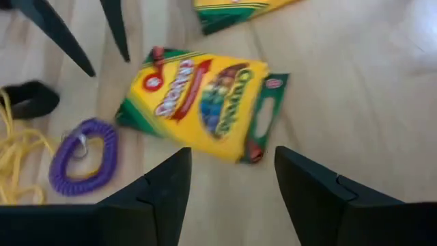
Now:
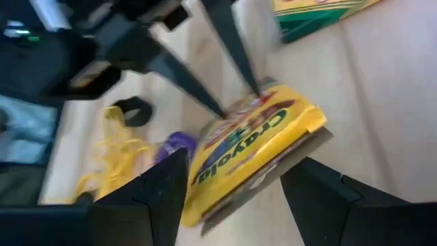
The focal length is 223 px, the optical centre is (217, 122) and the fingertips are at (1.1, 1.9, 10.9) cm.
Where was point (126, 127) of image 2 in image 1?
[16, 120]
